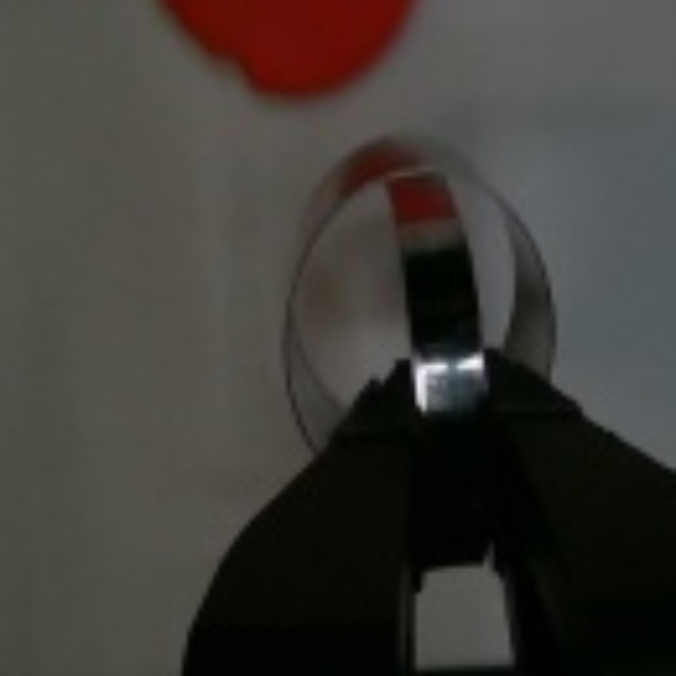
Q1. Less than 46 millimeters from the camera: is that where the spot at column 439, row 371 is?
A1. no

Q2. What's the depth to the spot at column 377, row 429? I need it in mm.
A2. ~114 millimeters

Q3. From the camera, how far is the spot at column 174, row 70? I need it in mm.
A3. ~212 millimeters

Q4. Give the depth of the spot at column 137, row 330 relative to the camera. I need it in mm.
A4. ~228 millimeters

